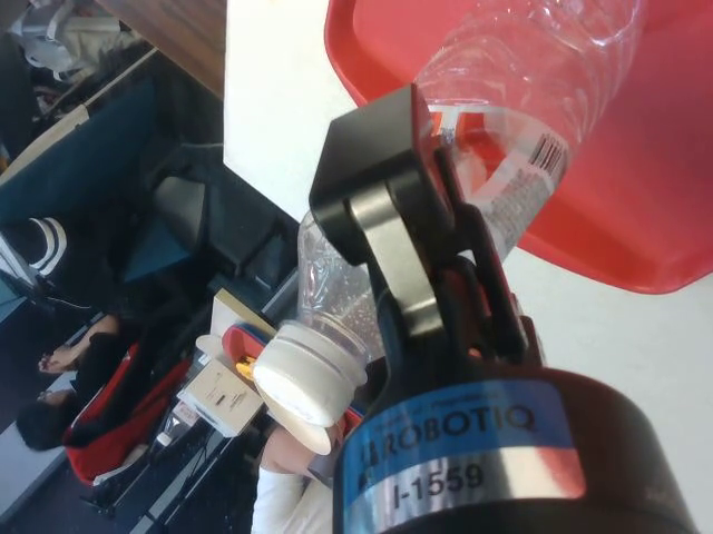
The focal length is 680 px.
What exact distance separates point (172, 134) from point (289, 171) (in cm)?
208.1

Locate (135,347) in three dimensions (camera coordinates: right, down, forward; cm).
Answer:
(-86.4, 27.0, 264.1)

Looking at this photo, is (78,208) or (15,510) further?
(15,510)

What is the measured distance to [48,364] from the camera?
268.3 cm

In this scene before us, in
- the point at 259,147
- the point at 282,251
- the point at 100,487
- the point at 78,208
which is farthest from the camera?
the point at 100,487

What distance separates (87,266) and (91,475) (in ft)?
3.59

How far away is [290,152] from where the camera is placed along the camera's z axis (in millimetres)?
571

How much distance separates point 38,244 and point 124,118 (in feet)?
1.36

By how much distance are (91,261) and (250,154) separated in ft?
4.75

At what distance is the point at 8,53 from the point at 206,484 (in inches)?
125.52

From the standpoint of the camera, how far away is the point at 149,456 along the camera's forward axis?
14.224 feet

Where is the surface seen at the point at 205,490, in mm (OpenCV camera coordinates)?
(-1001, 1391, 4473)

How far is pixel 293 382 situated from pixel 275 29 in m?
0.27

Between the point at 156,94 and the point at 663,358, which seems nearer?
the point at 663,358

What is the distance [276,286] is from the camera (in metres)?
1.75

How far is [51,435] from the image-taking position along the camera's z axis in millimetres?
2582

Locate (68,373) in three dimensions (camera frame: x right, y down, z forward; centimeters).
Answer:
(-122.4, 40.2, 288.9)

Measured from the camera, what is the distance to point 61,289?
6.383 feet

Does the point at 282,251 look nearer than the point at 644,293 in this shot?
No

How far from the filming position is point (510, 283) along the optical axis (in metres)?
0.51

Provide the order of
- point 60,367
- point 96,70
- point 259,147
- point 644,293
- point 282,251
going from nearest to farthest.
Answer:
point 644,293 → point 259,147 → point 282,251 → point 96,70 → point 60,367

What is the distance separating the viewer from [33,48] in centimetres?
196.3

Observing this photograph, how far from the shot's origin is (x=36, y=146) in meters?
1.84
